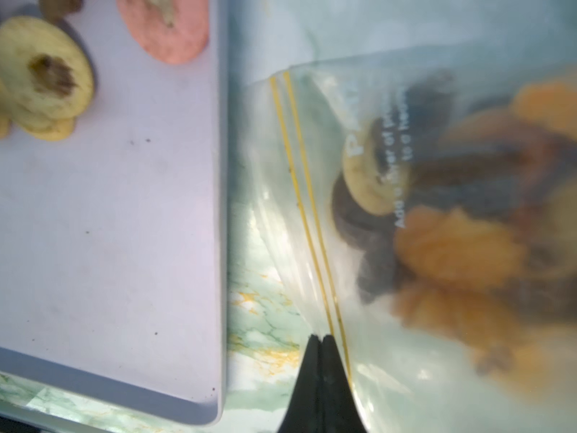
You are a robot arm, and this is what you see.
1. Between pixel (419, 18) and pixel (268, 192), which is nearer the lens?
pixel (419, 18)
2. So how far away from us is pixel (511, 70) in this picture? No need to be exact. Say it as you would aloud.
seven centimetres
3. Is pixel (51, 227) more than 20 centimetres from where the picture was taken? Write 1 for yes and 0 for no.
0
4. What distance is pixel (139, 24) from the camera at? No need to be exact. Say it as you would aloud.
nine centimetres
